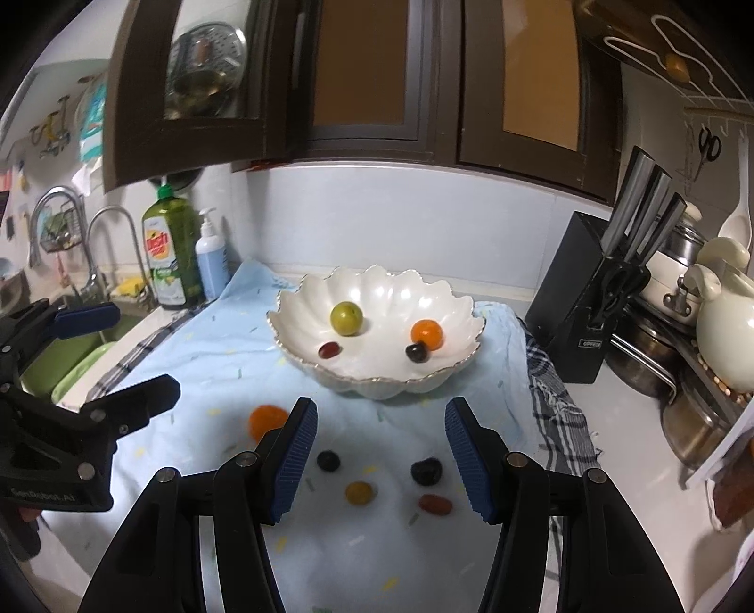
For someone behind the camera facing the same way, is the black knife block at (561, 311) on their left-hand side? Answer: No
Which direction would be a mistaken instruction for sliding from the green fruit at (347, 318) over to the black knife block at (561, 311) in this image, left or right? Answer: Left
